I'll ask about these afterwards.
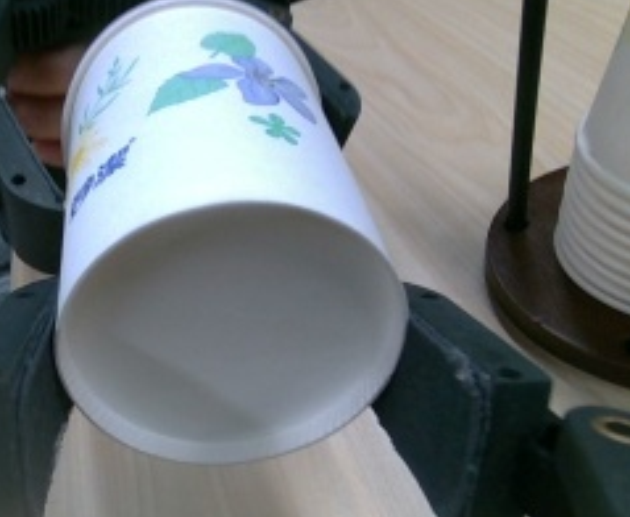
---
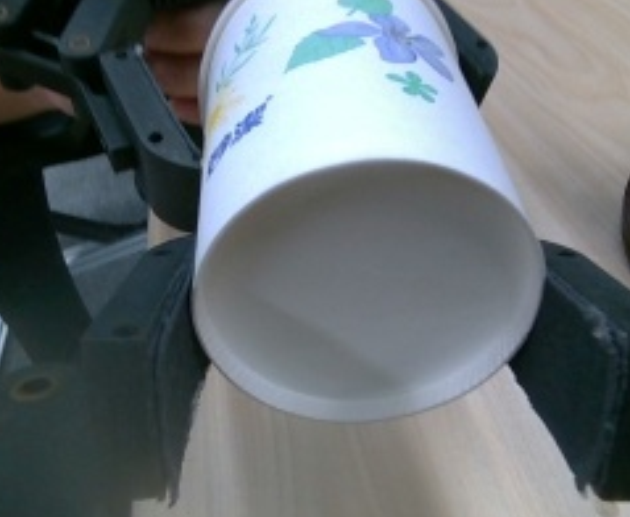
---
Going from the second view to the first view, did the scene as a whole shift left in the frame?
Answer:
Yes.
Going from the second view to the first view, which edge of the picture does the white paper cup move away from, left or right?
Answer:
Right.
